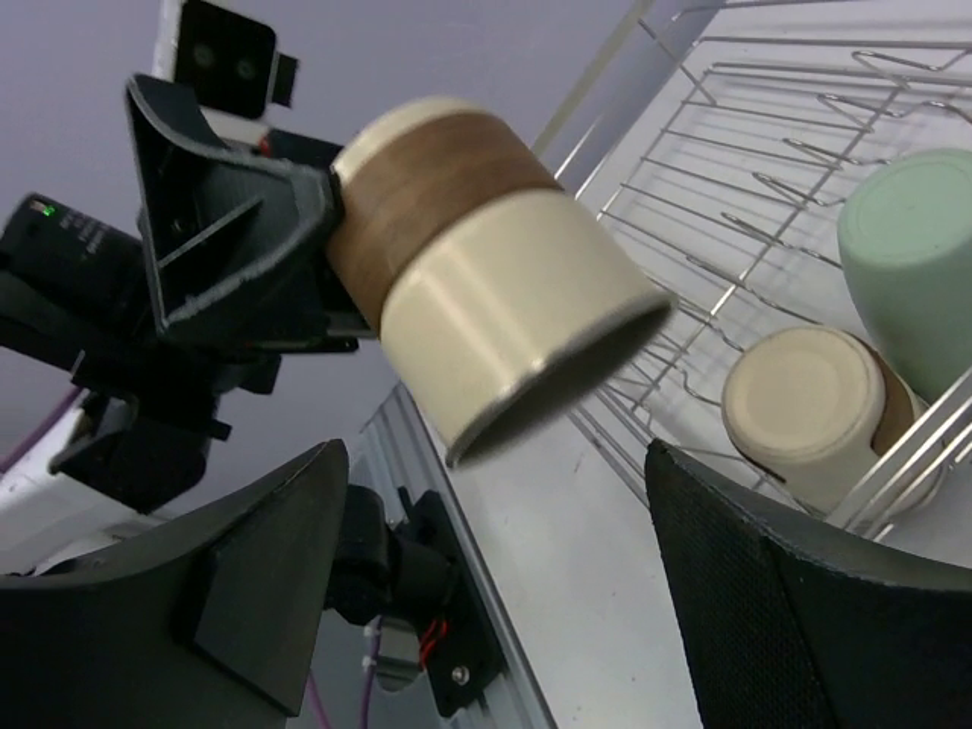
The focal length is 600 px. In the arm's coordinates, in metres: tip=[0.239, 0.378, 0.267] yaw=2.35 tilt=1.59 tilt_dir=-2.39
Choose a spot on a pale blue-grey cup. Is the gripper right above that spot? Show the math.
Pale blue-grey cup: pixel (905, 220)
Where the gripper would land: (492, 445)
Offset right in the picture ≈ 0.105 m
Offset up in the picture ≈ 0.102 m
Picture right, in the arm's axes = (cos(yaw), sin(yaw)) = (cos(2.35), sin(2.35)) = (-0.703, 0.711)
Picture up, in the arm's axes = (-sin(yaw), cos(yaw)) = (-0.711, -0.703)
Move = offset right × picture right + offset up × picture up = 0.105 × (-0.703, 0.711) + 0.102 × (-0.711, -0.703) = (-0.146, 0.003) m
Target = tip + move = (0.239, 0.378) + (-0.146, 0.003) = (0.093, 0.381) m
Distance to move = √((-0.146)² + 0.003²) = 0.146 m
Lined up (within 0.02 m)? 0.146 ≥ 0.02, so no
